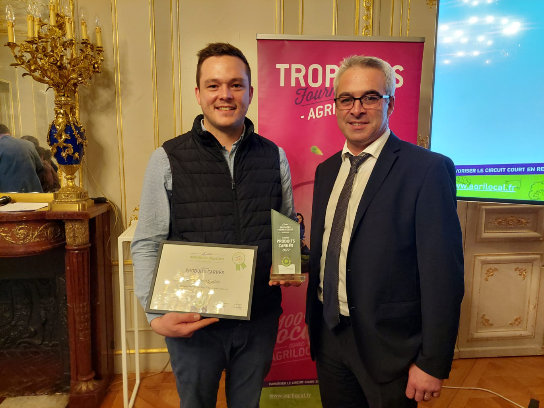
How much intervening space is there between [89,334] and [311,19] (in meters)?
2.57

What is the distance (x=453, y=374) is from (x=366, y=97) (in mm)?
2313

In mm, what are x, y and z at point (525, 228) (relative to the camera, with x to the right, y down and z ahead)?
(1966, 186, 2516)

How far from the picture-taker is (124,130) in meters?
2.27

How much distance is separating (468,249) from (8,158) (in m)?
3.31

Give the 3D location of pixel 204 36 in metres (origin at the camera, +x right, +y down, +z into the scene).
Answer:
(-0.47, -1.15, 2.24)

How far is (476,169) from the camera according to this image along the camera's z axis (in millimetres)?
1685

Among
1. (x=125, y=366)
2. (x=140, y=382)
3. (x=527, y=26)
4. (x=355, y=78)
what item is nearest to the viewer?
(x=355, y=78)

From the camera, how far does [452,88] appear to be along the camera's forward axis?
5.73 feet

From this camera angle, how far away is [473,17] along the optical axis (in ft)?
5.30

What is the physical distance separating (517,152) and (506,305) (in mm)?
1647

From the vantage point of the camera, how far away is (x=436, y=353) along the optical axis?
3.25ft

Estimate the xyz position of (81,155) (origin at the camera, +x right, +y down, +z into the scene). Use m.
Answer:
(-1.16, -0.29, 1.98)

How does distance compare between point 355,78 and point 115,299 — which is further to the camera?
point 115,299

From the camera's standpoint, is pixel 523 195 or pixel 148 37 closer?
pixel 523 195

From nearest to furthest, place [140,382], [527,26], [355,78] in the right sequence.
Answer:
[355,78] < [527,26] < [140,382]

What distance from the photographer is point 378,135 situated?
45.6 inches

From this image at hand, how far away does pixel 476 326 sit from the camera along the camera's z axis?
2598mm

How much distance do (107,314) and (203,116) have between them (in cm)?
173

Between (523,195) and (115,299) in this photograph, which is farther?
(115,299)

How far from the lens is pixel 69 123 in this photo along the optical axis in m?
1.93

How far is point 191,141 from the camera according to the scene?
1.21 metres

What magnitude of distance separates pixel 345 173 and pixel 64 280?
6.57 ft
